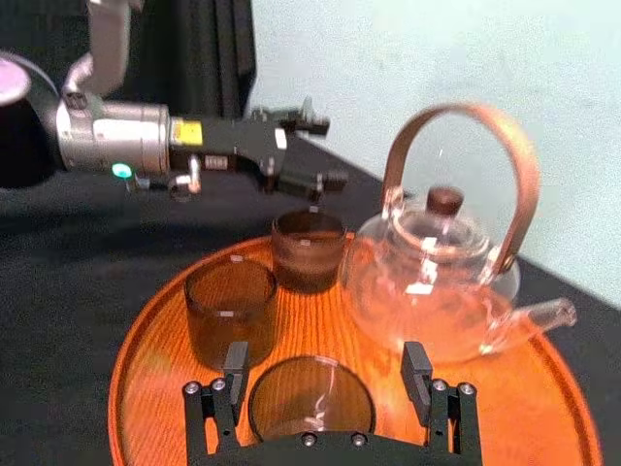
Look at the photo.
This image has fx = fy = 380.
Input: please estimate depth for the round orange-brown wooden tray at pixel (146,329)
Answer in cm. No need to be exact.
Output: 30 centimeters
Input: Are the camera and pixel (175,442) separated by more than 43 centimeters? Reply YES or NO.
Output: NO
Input: How far off is pixel (540,445) from whoever took this picture (cm)? No need to be exact.
Output: 25 centimeters
Input: In this image, is pixel (91,210) over 19 centimeters away from the camera? Reply YES or NO.
Output: YES
Input: quick q: pixel (586,435) farther from cam than pixel (150,213)? Reply YES or NO.
Output: NO
Input: Depth reading at pixel (38,205) (cm)? No need to be exact.
Output: 48 centimeters
Input: how far is pixel (150,213) from pixel (91,210) in real life
Answer in cm. No need to be exact.
Output: 7 centimeters
